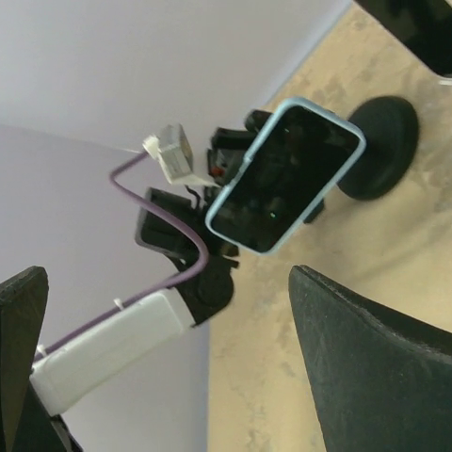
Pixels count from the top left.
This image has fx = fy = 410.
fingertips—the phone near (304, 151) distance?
9.0 inches
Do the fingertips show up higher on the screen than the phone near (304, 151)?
no
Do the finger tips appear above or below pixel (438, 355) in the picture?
above
